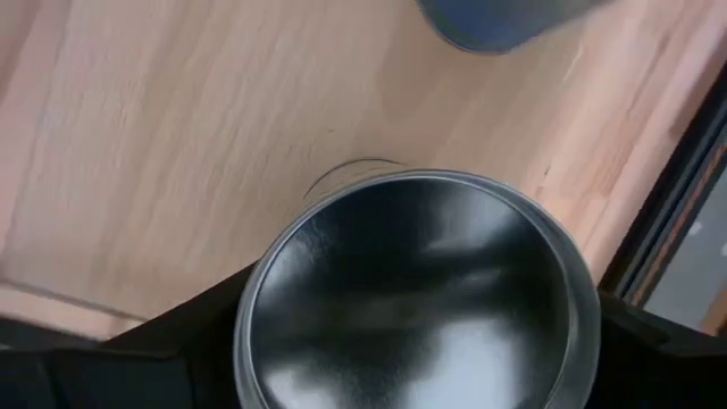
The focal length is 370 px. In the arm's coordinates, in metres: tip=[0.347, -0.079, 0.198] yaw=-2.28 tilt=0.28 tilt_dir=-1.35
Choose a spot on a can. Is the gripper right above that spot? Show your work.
Can: pixel (415, 298)
Going straight down, the gripper lands at: (396, 270)
Offset right in the image ≈ -0.004 m
Offset up in the image ≈ 0.003 m
Image right, in the arm's axes = (cos(yaw), sin(yaw)) = (cos(-2.28), sin(-2.28)) = (-0.651, -0.759)
Image up, in the arm's axes = (-sin(yaw), cos(yaw)) = (0.759, -0.651)
Move = offset right × image right + offset up × image up = -0.004 × (-0.651, -0.759) + 0.003 × (0.759, -0.651) = (0.005, 0.001) m
New position = tip + move = (0.347, -0.079) + (0.005, 0.001) = (0.352, -0.078) m
Length of the move = √(0.005² + 0.001²) = 0.005 m
Lined up (within 0.02 m)? 0.005 < 0.02, so yes
